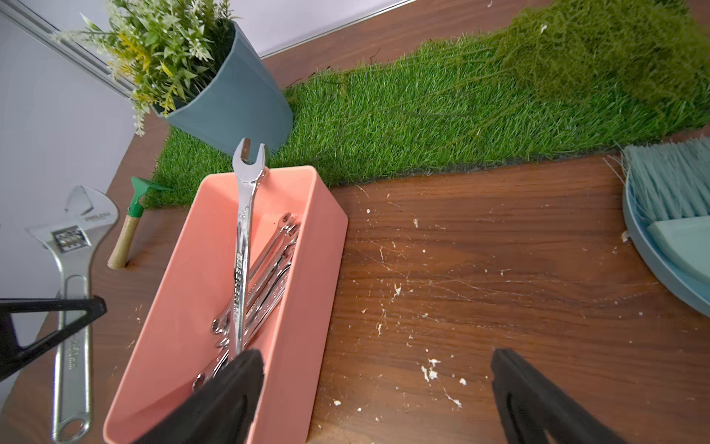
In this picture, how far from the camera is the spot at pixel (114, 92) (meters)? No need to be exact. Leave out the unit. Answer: 0.61
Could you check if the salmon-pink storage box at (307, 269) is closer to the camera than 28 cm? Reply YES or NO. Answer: YES
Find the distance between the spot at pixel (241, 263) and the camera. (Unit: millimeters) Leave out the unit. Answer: 238
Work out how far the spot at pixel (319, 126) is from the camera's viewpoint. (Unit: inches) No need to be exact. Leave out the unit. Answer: 14
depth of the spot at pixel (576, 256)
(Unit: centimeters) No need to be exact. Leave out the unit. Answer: 20
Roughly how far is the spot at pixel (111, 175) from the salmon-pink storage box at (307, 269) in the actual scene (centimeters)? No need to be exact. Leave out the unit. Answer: 68
